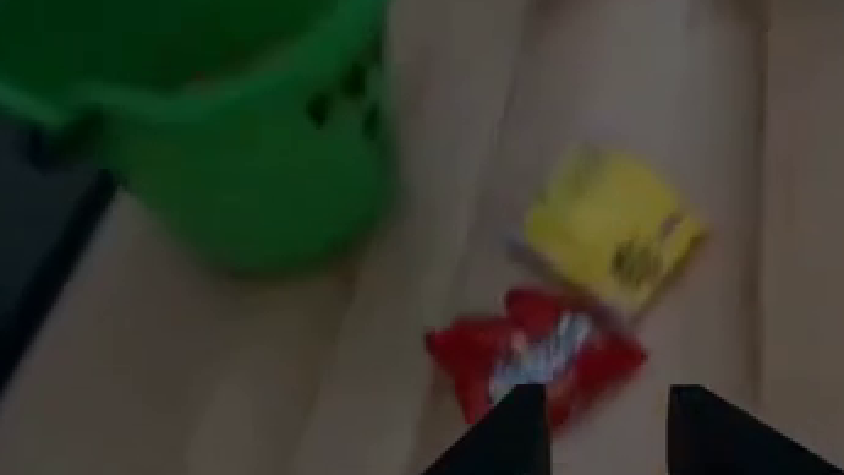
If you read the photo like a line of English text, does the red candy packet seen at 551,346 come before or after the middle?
after
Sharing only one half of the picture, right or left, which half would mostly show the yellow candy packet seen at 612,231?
right
